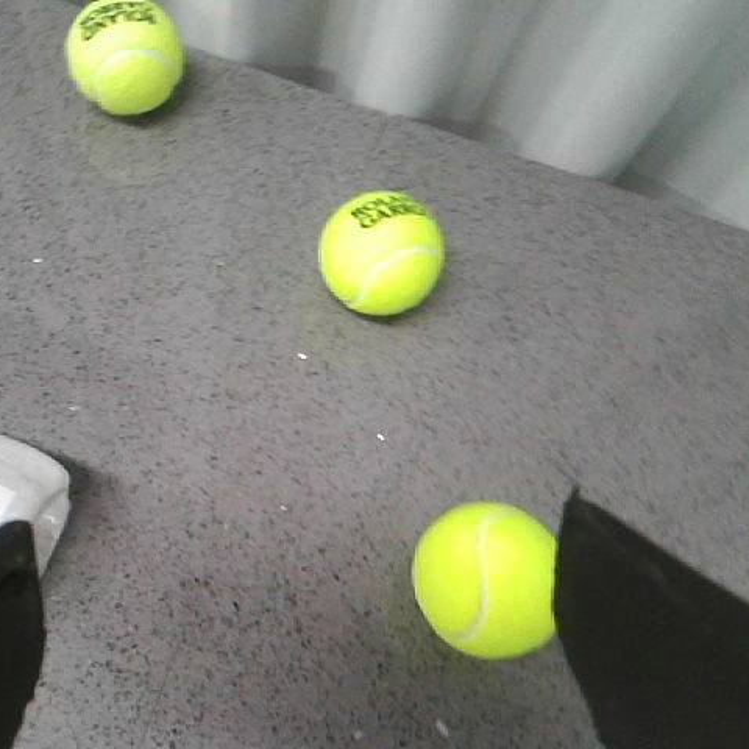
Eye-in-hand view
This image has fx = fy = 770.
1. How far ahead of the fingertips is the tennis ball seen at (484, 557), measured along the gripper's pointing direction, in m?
0.173 meters.
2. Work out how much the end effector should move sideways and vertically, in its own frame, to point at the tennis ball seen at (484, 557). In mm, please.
79 millimeters right and 119 millimeters down.
